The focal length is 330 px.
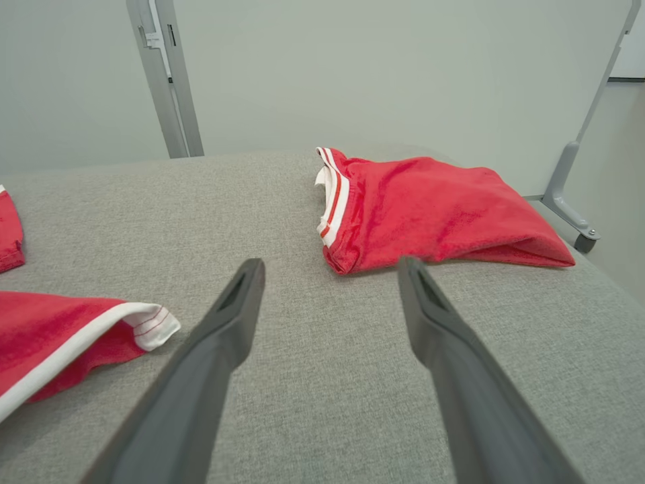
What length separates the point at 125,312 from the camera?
0.176 meters

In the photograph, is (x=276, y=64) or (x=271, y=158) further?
(x=276, y=64)

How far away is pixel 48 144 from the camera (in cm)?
66.4

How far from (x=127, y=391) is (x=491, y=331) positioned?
226 mm

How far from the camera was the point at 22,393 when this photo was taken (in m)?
0.150

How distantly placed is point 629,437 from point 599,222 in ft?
3.841

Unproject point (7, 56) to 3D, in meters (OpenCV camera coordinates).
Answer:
(-0.574, -0.337, 0.560)

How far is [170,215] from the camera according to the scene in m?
0.309

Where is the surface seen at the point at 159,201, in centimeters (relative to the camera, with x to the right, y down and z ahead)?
(-16.4, -4.1, 33.0)

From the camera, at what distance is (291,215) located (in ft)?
1.033

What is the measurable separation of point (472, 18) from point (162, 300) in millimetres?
791

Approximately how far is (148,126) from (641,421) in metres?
0.816

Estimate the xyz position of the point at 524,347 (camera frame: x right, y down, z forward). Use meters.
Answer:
(0.130, 0.068, 0.213)

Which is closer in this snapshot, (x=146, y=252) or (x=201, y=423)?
(x=201, y=423)

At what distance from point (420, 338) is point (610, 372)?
0.666 feet

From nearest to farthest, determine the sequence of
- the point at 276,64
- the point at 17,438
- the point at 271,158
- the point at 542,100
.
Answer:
the point at 17,438 → the point at 271,158 → the point at 276,64 → the point at 542,100

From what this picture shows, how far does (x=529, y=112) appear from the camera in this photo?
0.816 meters

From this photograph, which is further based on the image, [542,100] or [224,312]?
[542,100]

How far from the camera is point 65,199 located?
1.096 ft

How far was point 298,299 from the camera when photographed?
233mm

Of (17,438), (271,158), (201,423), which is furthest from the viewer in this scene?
(271,158)

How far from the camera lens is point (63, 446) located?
158 millimetres

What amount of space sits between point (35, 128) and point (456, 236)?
81.6 centimetres
